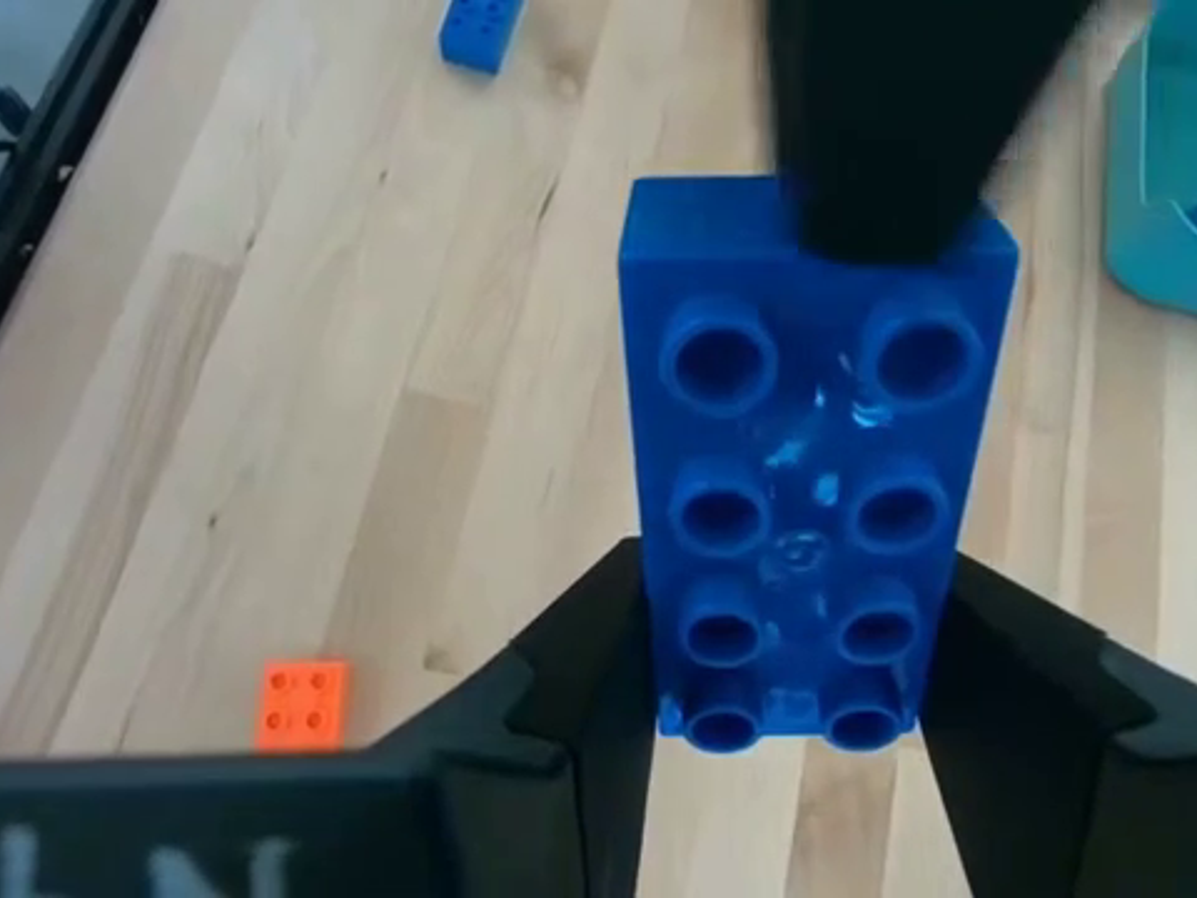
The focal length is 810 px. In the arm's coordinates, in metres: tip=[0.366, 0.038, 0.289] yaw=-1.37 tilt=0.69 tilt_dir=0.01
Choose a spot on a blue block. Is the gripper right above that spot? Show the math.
Blue block: pixel (811, 362)
Spot straight below the gripper: (768, 588)
Error right in the image ~ -0.008 m (measured parallel to the ground, though from here the point appears right of the landing spot)
Error up in the image ~ 0.013 m
Image right, in the arm's axes = (cos(yaw), sin(yaw)) = (cos(-1.37), sin(-1.37)) = (0.199, -0.980)
Image up, in the arm's axes = (-sin(yaw), cos(yaw)) = (0.980, 0.199)
Move = error right * image right + error up * image up = -0.008 * (0.199, -0.980) + 0.013 * (0.980, 0.199) = (0.011, 0.010) m
Target = tip + move = (0.366, 0.038) + (0.011, 0.010) = (0.377, 0.048) m
Distance to move = sqrt(0.011**2 + 0.010**2) = 0.015 m
Lined up (within 0.02 m)? 0.015 < 0.02, so yes
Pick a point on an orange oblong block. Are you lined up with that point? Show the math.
Orange oblong block: pixel (307, 684)
Spot straight below the gripper: (768, 588)
Error right in the image ~ -0.133 m
Error up in the image ~ -0.005 m
Image right, in the arm's axes = (cos(yaw), sin(yaw)) = (cos(-1.37), sin(-1.37)) = (0.199, -0.980)
Image up, in the arm's axes = (-sin(yaw), cos(yaw)) = (0.980, 0.199)
Move = error right * image right + error up * image up = -0.133 * (0.199, -0.980) + (-0.005) * (0.980, 0.199) = (-0.031, 0.129) m
Target = tip + move = (0.366, 0.038) + (-0.031, 0.129) = (0.335, 0.167) m
Distance to move = sqrt((-0.031)**2 + 0.129**2) = 0.133 m
Lined up (within 0.02 m)? 0.133 >= 0.02, so no
